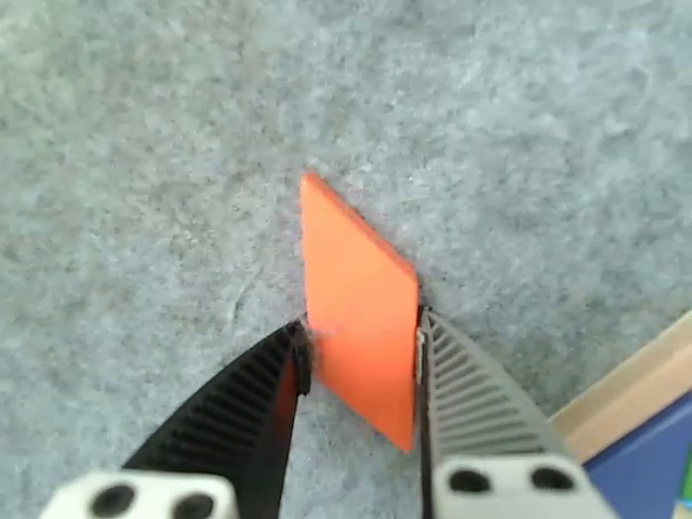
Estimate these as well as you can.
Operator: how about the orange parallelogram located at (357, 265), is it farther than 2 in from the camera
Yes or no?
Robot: Yes
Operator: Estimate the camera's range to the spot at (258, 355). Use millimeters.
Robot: It's about 107 mm away.
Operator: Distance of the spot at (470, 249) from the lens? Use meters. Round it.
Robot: Close to 0.11 m.
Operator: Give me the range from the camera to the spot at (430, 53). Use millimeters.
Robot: It's 93 mm away.
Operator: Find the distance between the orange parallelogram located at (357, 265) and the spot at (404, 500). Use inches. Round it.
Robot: Somewhere around 3 in.
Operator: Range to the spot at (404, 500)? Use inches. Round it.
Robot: Its depth is about 5 in.
